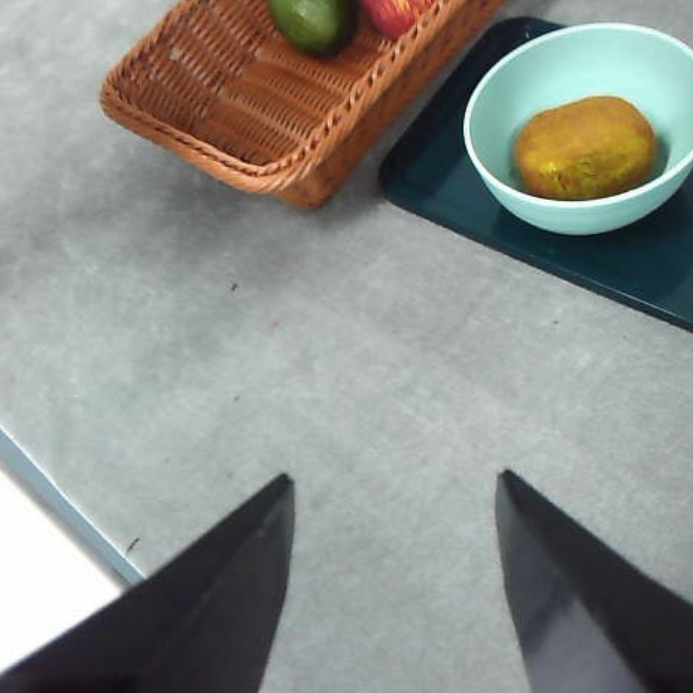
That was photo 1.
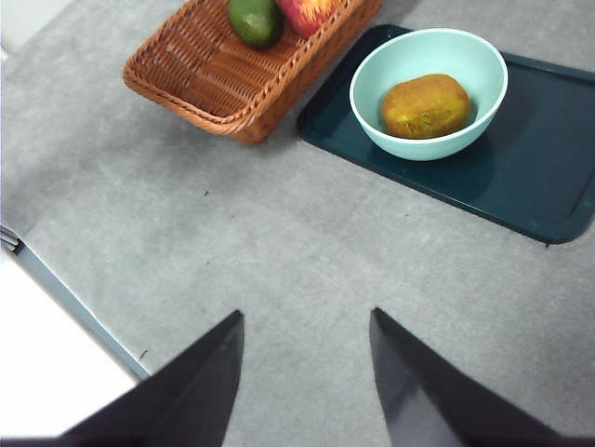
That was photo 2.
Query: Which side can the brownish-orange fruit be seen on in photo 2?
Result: right
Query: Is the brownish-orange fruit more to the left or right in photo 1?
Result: right
